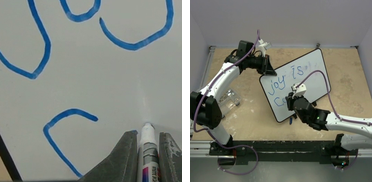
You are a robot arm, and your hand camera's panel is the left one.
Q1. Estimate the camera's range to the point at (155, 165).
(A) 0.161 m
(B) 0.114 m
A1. (B)

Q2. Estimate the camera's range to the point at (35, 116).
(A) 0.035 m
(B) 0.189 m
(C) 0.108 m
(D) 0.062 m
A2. (B)

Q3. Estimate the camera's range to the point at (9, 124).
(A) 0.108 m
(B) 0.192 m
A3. (B)

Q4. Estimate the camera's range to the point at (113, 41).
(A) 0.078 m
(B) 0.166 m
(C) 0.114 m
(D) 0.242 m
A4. (B)

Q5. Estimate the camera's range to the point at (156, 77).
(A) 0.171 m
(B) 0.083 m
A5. (A)

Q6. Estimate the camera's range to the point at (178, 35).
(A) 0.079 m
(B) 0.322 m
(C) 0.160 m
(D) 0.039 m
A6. (C)

